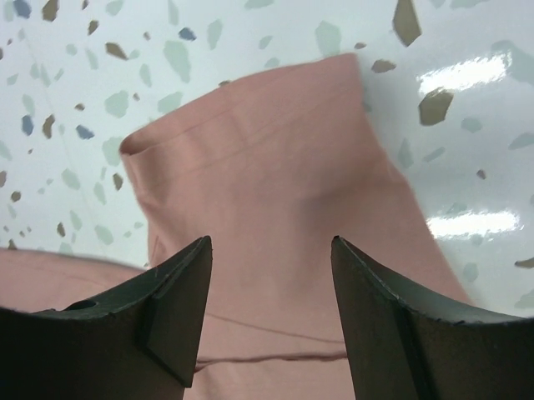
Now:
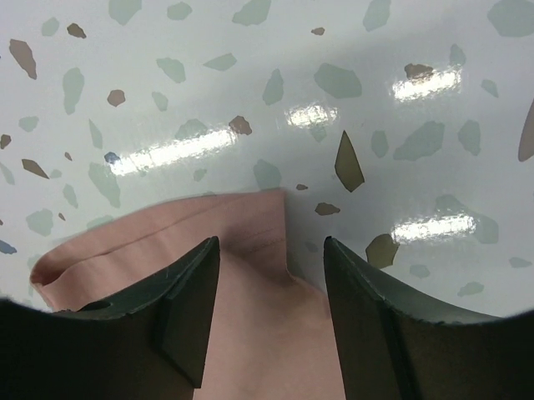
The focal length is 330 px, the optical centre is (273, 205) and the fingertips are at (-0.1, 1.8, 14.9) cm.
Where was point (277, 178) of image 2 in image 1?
[337, 39]
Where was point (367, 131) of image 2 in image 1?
out of view
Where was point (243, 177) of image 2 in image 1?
[305, 40]
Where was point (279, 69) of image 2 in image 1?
out of view
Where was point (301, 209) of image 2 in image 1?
[359, 68]
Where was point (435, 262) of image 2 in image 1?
[488, 113]
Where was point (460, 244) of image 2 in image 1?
[513, 92]
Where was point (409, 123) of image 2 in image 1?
out of view
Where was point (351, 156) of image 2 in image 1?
[409, 8]
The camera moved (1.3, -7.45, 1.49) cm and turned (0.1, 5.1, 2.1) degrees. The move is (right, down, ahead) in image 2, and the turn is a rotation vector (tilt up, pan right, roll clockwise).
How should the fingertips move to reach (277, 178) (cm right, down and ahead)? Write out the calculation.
Same point in image 1: (337, 39)
Lens distortion: small
Without the rotation = (337, 39) rotated by (-0.1, -5.1, -2.1) degrees = (301, 40)
Shift in y = 40 - 178 = -138 px
Pixels from centre = 40 - 205 = -165 px
Depth = (focal length * move down - pixels from centre * move ahead) / shift = (330 * (-7.45) - (-165) * 1.49) / (-138) = (-2458.5 - (-245.85)) / (-138) = -2212.65 / (-138) = 16.0 cm
Right of the camera = (x - centre x) * depth / focal length = (277 - 273) * 16.0 / 330 = 0.2 cm
Down from the camera = (y - centre y) * depth / focal length = (178 - 205) * 16.0 / 330 = -1.3 cm
From the fingertips = (right, down, depth) - fingertips = (0.2, -1.3, 16.0) - (-0.1, 1.8, 14.9) = (0.3, -3.1, 1.1) cm
Would the fingertips close on that exact spot? no
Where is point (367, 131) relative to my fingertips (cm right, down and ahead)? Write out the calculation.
Same point in image 1: out of view, so can't triangulate
Estimated depth ~ 14.2 cm
Right of the camera = (x - centre x) * depth / focal length = (367 - 273) * 14.2 / 330 = 4.0 cm
Down from the camera = (y - centre y) * depth / focal length = (131 - 205) * 14.2 / 330 = -3.2 cm
From the fingertips = (right, down, depth) - fingertips = (4.0, -3.2, 14.2) - (-0.1, 1.8, 14.9) = (4.1, -5.0, -0.7) cm
Would the fingertips close on that exact spot? no
